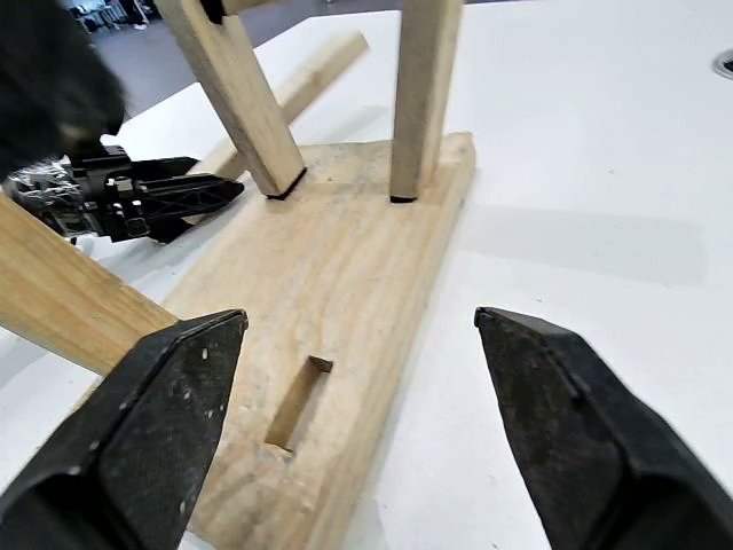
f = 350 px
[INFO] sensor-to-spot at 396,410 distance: 14.5 cm
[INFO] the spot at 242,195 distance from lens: 30.9 cm
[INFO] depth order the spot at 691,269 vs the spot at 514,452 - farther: The spot at 691,269
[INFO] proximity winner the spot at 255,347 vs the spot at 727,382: The spot at 727,382
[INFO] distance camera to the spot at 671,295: 14.3 cm
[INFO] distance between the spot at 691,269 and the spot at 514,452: 13.4 cm
